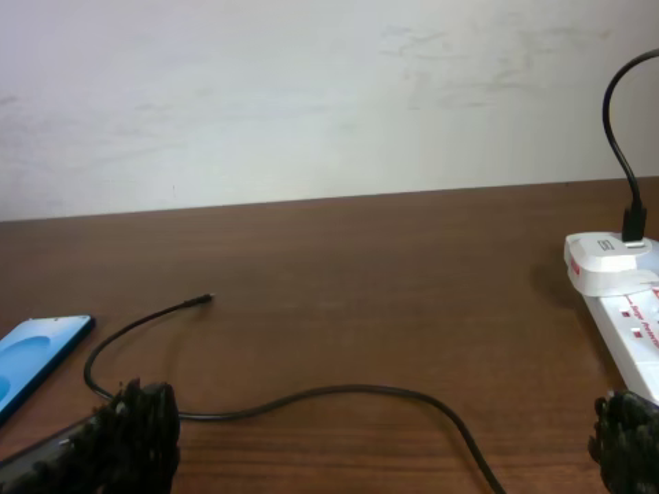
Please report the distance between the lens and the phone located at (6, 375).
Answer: 0.358 m
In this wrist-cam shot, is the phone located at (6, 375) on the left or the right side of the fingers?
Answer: Left
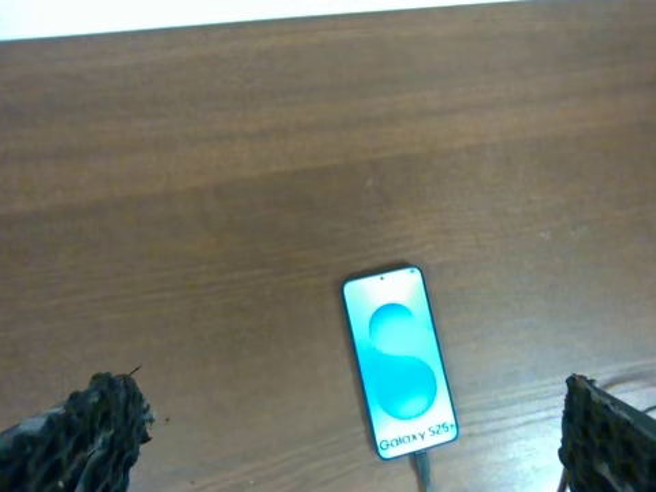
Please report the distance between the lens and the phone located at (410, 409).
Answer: 0.386 m
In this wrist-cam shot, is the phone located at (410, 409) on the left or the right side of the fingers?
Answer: Right
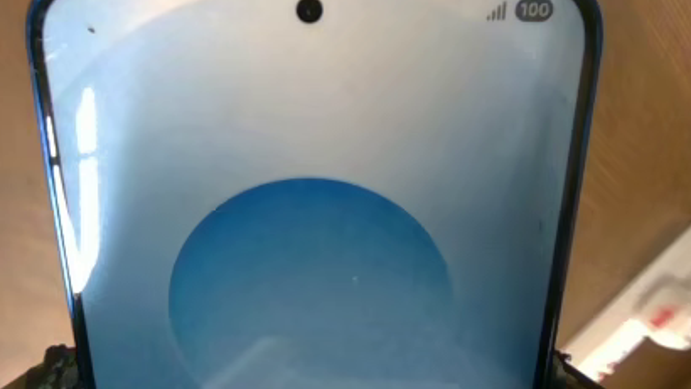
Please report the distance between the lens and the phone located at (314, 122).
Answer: 0.074 m
